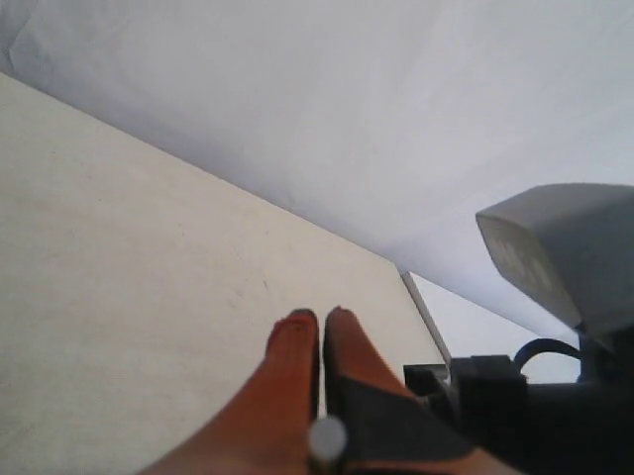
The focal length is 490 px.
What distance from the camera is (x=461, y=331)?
3.172ft

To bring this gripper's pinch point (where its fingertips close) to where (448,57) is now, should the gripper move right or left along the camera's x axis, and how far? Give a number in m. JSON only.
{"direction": "right", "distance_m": 0.183}

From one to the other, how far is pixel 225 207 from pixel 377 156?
27.3 cm

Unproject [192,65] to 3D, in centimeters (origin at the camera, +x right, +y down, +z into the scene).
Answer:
(-15.0, -18.3, 59.8)

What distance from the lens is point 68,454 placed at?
0.309 metres

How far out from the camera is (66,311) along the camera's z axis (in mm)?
373

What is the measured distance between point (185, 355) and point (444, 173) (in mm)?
565

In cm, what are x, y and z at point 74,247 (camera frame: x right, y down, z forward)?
(-20.4, 2.7, 41.6)

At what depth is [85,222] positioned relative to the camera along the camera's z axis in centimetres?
44.4

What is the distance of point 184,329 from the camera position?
0.448 metres

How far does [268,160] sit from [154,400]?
41.9cm

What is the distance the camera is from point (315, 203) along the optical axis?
0.815 meters

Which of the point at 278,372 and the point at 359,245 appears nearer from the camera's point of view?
the point at 278,372

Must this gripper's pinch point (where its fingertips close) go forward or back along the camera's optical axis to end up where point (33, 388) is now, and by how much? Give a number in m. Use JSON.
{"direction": "forward", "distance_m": 0.200}

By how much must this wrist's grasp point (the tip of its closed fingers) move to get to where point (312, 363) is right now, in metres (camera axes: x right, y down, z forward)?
(-0.002, -0.004, -0.028)

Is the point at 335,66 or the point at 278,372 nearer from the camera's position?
the point at 278,372

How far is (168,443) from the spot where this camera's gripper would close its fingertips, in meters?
0.301

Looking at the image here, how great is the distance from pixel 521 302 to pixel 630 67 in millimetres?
642

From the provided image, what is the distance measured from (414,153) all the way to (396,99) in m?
0.115

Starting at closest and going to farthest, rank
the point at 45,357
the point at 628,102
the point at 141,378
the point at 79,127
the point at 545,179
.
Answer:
the point at 45,357
the point at 141,378
the point at 79,127
the point at 628,102
the point at 545,179

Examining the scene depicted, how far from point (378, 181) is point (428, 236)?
200 millimetres

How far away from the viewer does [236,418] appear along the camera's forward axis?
0.072 metres

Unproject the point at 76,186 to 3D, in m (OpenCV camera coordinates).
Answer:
(-0.226, -0.028, 0.465)

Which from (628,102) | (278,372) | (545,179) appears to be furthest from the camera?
(545,179)

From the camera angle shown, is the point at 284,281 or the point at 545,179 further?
the point at 545,179

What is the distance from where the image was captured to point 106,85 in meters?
0.587

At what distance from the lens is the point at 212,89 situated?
2.055 ft
